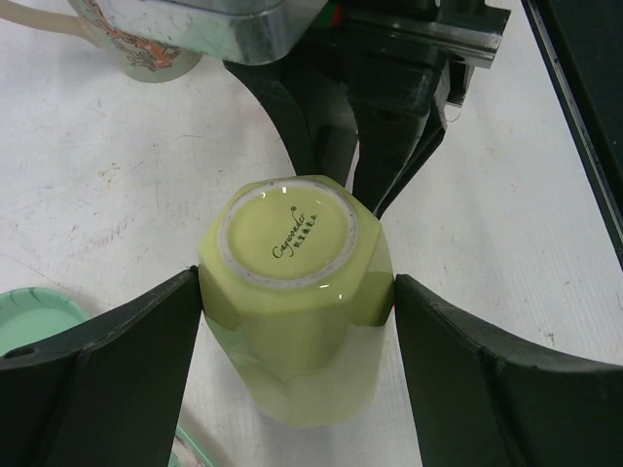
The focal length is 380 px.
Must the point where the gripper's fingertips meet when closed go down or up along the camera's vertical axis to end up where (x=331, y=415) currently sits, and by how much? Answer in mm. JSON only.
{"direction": "down", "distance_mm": 59}

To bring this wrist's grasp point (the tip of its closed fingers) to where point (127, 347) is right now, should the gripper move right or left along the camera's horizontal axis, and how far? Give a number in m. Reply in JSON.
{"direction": "left", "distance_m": 0.038}

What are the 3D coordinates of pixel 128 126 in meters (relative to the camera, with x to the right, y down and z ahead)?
(-0.136, -0.083, 0.284)

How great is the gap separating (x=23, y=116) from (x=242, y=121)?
0.543 ft

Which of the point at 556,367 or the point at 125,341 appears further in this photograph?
the point at 125,341

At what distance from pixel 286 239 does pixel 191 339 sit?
49mm

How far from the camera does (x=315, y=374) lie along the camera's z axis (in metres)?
0.130

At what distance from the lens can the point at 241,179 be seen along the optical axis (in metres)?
0.274

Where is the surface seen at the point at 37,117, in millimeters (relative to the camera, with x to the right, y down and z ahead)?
(-205, -91, 285)

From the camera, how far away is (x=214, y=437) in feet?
0.741

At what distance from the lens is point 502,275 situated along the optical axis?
25.8 centimetres

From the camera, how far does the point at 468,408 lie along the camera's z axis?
77 millimetres

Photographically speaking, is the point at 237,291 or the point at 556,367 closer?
the point at 556,367

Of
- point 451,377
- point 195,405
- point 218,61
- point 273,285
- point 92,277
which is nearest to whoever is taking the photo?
point 451,377

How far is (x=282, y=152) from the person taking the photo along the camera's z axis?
11.05 inches

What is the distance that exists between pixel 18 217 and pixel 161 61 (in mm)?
148

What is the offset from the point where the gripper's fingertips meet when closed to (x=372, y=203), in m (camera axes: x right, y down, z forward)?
(0.032, -0.032, 0.013)

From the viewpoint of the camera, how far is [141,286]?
0.823 feet

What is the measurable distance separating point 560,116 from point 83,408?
13.78 inches

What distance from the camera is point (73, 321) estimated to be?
0.786ft

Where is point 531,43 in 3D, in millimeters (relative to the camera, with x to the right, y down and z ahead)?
(185, -161, 314)

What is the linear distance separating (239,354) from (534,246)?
22.7 centimetres

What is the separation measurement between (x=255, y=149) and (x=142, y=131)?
0.282 ft

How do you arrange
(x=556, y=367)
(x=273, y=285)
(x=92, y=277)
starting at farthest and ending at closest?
(x=92, y=277) → (x=273, y=285) → (x=556, y=367)

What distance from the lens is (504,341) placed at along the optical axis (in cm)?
8.2

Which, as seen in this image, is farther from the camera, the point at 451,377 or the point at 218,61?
the point at 218,61

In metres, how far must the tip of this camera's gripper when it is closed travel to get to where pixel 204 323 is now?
0.121
